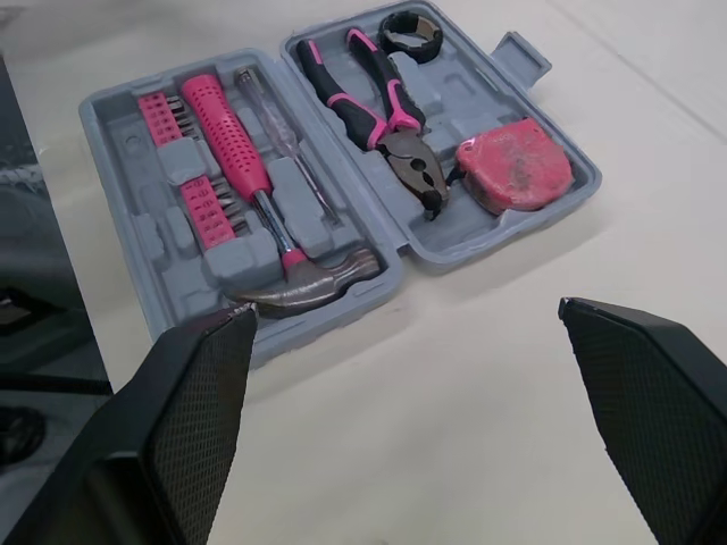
Can you tell me whether pixel (325, 352) or pixel (661, 349) is closer to the camera?
A) pixel (325, 352) B) pixel (661, 349)
Answer: B) pixel (661, 349)
Judging from the image, how far is pixel (661, 349) from pixel (308, 111)?
A) 16 in B) 10 in
Answer: B) 10 in
camera to pixel (89, 305) distance pls
A) 9 in B) 2 in C) 5 in D) 1 in
Answer: A) 9 in
